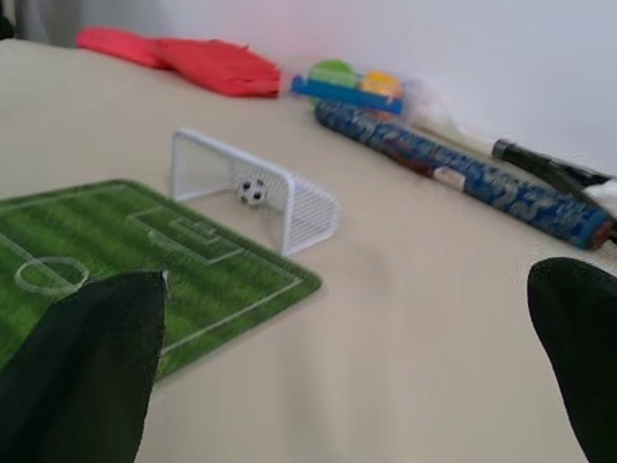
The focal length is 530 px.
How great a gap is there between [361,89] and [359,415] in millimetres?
575

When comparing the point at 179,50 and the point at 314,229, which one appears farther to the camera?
the point at 179,50

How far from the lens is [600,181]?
2.047 ft

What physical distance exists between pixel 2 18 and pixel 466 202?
3.625ft

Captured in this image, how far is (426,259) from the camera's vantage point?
0.38 metres

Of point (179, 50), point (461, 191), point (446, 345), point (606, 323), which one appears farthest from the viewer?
point (179, 50)

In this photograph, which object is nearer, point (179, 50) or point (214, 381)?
point (214, 381)

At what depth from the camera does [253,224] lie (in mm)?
389

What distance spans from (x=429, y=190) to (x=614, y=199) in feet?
0.74

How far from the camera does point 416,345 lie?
27.6 centimetres

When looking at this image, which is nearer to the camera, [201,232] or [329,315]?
[329,315]

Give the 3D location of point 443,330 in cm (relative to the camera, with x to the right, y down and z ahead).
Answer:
(7.6, 5.5, 29.3)

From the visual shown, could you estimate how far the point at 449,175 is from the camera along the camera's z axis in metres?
0.55

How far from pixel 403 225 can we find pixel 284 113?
1.193 ft

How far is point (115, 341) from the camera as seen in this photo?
0.07 m

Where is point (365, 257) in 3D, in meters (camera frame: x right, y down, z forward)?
(0.040, 0.018, 0.368)

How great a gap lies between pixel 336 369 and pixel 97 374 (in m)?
0.19

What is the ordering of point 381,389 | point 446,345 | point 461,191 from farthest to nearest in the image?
1. point 461,191
2. point 446,345
3. point 381,389

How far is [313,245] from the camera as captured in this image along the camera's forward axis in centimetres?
37.3

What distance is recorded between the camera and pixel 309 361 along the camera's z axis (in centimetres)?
25.0

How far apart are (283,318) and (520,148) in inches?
20.36

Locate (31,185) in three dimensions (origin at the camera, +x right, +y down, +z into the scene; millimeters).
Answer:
(-196, -33, 385)

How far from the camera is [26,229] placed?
0.32m
